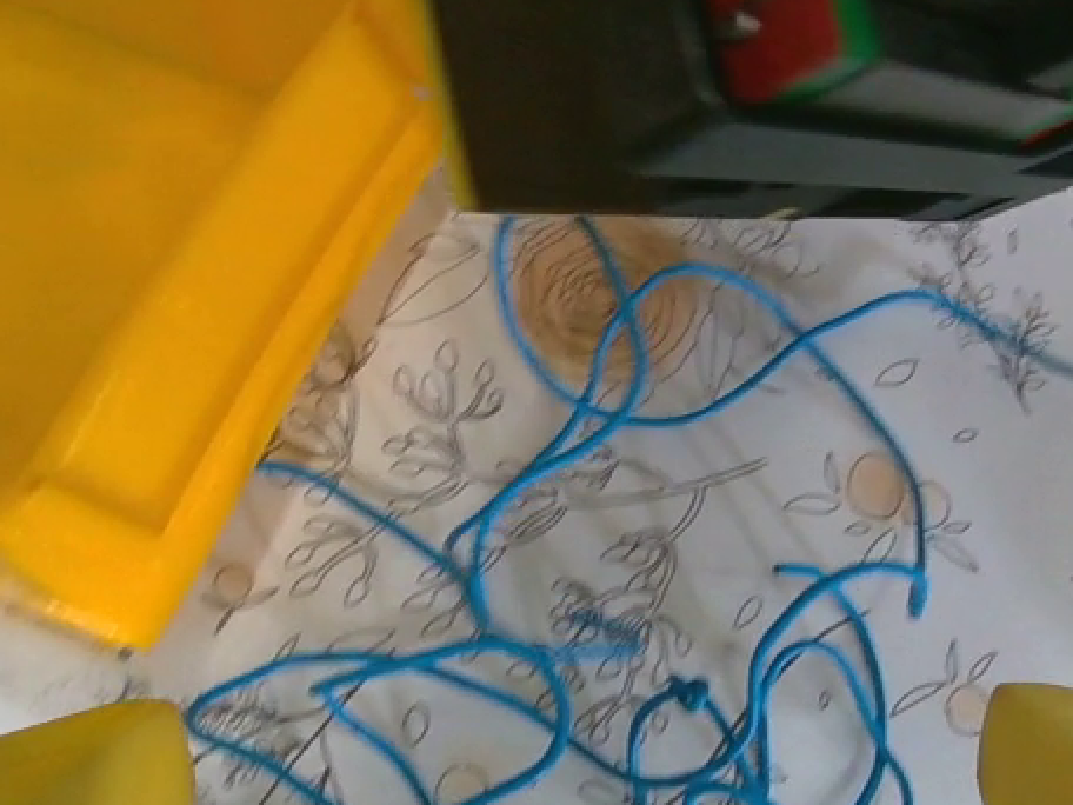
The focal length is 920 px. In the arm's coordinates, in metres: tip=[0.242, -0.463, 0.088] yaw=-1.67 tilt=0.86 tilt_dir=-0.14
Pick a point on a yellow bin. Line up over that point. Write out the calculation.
Yellow bin: at (118, 121)
Going straight down, the gripper lands at: (564, 762)
Gap right in the image ≈ -0.094 m
Gap up in the image ≈ 0.128 m
Image right, in the arm's axes = (cos(yaw), sin(yaw)) = (cos(-1.67), sin(-1.67)) = (-0.099, -0.995)
Image up, in the arm's axes = (-sin(yaw), cos(yaw)) = (0.995, -0.099)
Move = gap right × image right + gap up × image up = -0.094 × (-0.099, -0.995) + 0.128 × (0.995, -0.099) = (0.137, 0.081) m
New position = tip + move = (0.242, -0.463) + (0.137, 0.081) = (0.379, -0.382) m
Length of the move = √(0.137² + 0.081²) = 0.159 m
Lined up before moving (within 0.02 m)? 0.159 ≥ 0.02, so no
